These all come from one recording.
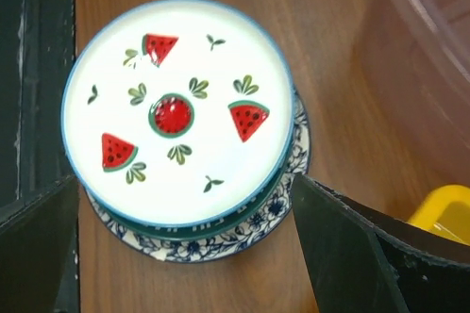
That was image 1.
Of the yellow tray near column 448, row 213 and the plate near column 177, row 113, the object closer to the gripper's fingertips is the plate.
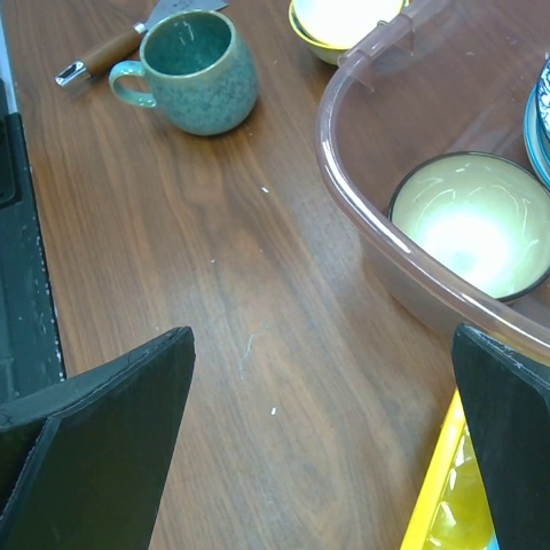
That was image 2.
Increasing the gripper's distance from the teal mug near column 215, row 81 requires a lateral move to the right.
